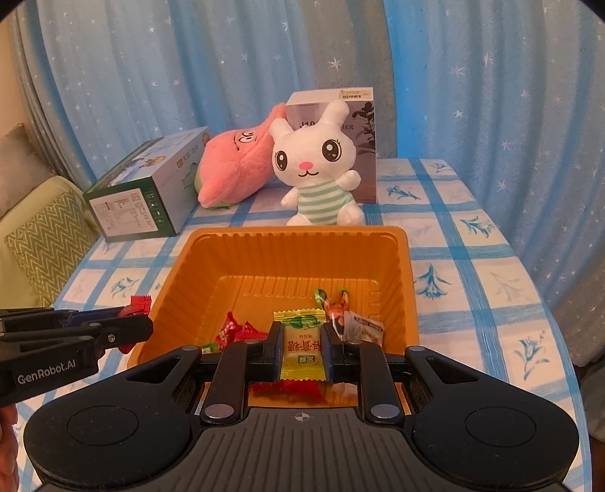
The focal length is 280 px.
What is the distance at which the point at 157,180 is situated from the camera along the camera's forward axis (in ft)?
1.391

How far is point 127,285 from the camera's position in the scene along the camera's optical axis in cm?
41.3

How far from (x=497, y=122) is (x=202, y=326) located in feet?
2.241

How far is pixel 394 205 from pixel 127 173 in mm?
495

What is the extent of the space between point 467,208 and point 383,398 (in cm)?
47.3

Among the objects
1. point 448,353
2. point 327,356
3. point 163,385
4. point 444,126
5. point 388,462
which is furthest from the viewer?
point 444,126

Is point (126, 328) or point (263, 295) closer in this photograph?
point (126, 328)

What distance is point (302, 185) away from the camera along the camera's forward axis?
15.34 inches

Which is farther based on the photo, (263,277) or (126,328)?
(263,277)

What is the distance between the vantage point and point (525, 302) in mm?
282

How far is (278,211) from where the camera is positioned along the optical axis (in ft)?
1.647

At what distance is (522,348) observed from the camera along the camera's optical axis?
244 millimetres

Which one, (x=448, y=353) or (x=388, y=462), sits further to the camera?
(x=448, y=353)

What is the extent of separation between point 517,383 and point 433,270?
0.187m

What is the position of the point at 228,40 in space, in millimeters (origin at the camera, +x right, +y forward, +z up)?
(-180, 516, 538)

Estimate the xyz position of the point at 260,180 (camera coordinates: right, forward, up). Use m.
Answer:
(-0.076, 0.502, 0.150)

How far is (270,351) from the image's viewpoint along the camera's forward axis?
9.6 centimetres

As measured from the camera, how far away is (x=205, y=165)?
47.9cm

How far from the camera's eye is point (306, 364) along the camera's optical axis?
130 mm

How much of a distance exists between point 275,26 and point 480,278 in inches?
26.56

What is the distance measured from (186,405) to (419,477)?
0.063 metres

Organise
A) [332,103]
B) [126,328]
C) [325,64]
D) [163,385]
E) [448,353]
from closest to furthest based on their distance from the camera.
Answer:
[163,385], [126,328], [448,353], [332,103], [325,64]

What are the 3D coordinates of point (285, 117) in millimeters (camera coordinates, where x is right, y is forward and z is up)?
(-26, 412, 232)
